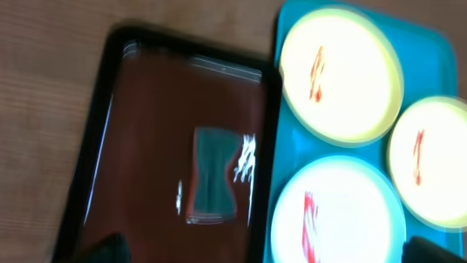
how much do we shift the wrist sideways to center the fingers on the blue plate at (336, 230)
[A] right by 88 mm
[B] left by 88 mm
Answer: [A]
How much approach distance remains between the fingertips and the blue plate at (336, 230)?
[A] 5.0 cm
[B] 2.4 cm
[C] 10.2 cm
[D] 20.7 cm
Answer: [D]
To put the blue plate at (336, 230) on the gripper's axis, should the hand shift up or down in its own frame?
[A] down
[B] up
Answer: [A]
